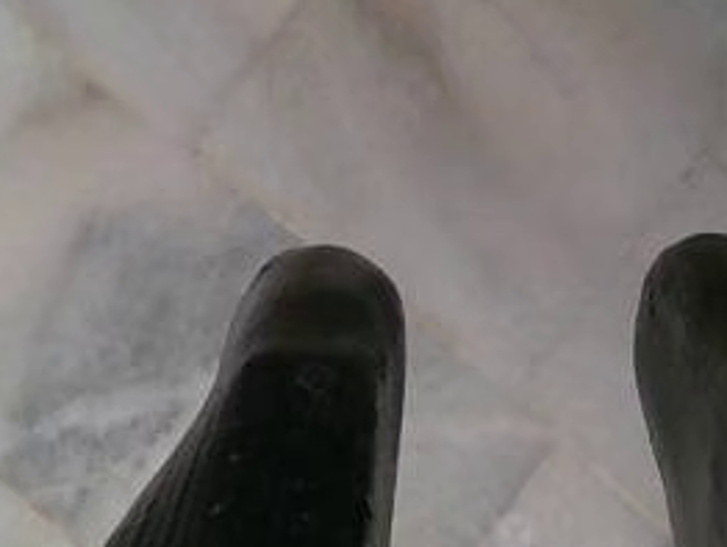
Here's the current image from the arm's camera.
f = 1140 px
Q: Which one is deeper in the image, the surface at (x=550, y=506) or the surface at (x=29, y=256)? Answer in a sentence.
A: Looking at the surface at (x=29, y=256) and the surface at (x=550, y=506), the one further back is the surface at (x=29, y=256).
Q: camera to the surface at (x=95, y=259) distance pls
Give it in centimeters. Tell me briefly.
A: The surface at (x=95, y=259) is at a depth of 78.6 centimeters.
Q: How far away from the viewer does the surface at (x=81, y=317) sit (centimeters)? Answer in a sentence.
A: The z-distance from the camera to the surface at (x=81, y=317) is 78.3 centimeters.
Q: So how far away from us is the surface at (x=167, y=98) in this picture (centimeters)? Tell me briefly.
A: The depth at the surface at (x=167, y=98) is 79.1 centimeters.
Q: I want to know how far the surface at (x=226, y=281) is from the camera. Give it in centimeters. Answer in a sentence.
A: The surface at (x=226, y=281) lies at roughly 75.9 centimeters from the camera.
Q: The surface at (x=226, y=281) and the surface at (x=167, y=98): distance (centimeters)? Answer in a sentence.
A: The 3D distance between the surface at (x=226, y=281) and the surface at (x=167, y=98) comes to 13.7 centimeters.
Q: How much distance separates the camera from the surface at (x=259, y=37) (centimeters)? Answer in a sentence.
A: The distance between the lens and the surface at (x=259, y=37) is 78.1 centimeters.
